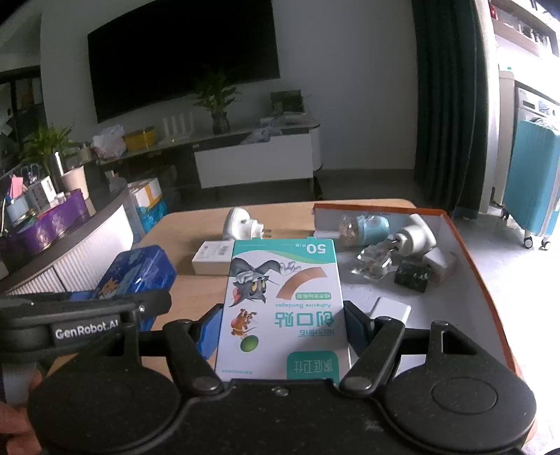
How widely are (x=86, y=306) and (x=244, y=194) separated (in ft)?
5.027

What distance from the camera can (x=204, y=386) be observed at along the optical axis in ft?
0.177

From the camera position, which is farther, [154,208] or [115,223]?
[154,208]

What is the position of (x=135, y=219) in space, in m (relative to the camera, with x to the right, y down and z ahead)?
(-0.505, -0.092, 0.800)

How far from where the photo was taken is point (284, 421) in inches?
1.77

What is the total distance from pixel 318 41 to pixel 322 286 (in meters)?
1.601

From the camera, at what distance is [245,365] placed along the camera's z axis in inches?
4.19

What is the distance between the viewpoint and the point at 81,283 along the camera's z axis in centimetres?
51.8

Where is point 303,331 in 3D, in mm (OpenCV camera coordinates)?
(10, 40, 118)

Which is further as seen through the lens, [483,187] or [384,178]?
[384,178]

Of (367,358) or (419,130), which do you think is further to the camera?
(419,130)

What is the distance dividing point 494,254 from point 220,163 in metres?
1.355

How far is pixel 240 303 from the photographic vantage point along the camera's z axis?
131mm

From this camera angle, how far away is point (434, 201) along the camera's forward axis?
1259 millimetres

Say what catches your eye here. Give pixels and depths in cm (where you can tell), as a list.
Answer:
- plant (218, 101): 124.2 cm
- tray (469, 266): 25.9 cm
- flat white charger (390, 308): 25.2 cm
- purple tin (52, 224)
- pale blue cap (364, 227): 35.5 cm
- round white adaptor (413, 238): 31.2 cm

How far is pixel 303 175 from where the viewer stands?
1.250m

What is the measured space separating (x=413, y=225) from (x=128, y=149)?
1.671 metres

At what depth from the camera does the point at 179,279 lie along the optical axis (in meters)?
0.363
